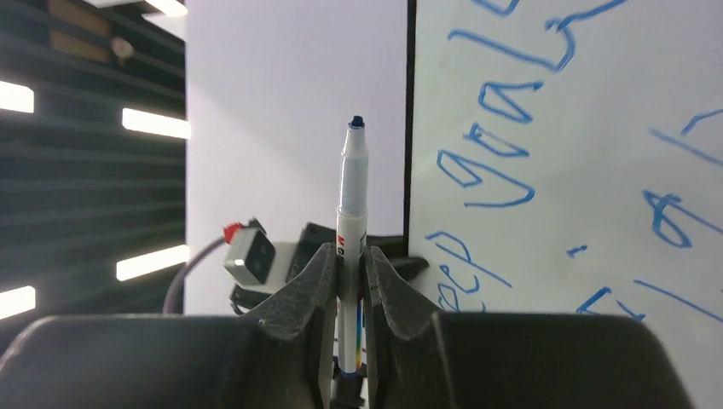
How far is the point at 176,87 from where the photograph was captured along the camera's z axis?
2.912 metres

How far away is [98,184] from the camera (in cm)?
246.3

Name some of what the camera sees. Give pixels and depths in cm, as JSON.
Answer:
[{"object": "white marker", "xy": [354, 182], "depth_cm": 11.3}, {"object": "whiteboard", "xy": [597, 102], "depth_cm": 16.2}]

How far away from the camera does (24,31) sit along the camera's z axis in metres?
2.081

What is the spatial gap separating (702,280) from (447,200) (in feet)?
0.464

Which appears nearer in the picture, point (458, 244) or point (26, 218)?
point (458, 244)

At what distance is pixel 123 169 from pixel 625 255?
302.9 cm

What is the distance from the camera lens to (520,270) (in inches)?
9.79

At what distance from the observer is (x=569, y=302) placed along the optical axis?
23.1 cm

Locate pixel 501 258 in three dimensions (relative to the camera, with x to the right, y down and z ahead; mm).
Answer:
(99, 38, 257)

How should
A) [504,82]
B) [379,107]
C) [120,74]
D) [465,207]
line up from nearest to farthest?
[504,82], [465,207], [379,107], [120,74]

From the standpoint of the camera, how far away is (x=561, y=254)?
8.52 inches

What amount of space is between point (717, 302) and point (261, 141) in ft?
2.946

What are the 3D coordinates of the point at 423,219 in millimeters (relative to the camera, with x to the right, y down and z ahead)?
(52, 12, 299)

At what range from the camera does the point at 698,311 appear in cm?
17.7

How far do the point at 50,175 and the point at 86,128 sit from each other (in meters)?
0.369

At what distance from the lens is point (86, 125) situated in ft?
7.812

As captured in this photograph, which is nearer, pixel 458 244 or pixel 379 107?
pixel 458 244
